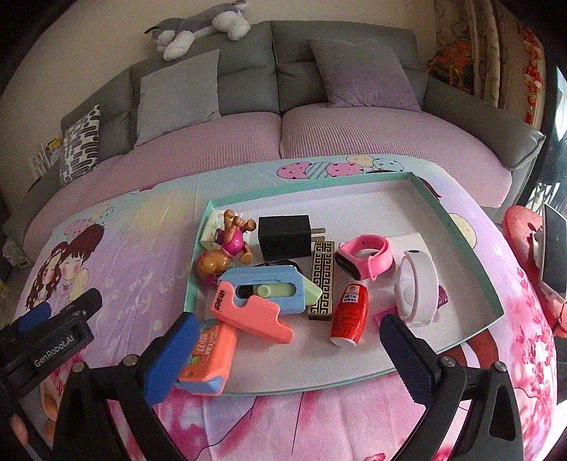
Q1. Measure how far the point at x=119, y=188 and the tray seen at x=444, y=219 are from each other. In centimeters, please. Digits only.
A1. 72.3

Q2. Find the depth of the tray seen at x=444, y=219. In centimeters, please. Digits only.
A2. 21.3

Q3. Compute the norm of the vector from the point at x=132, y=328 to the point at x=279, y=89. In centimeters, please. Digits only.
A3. 99.8

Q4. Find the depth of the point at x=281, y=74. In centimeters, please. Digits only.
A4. 73.3

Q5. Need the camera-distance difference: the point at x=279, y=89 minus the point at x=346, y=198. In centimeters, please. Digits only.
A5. 48.8

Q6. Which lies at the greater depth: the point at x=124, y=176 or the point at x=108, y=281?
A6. point at x=124, y=176

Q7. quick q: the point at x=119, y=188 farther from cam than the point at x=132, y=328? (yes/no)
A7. Yes.

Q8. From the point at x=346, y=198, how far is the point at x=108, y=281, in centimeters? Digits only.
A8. 36.8

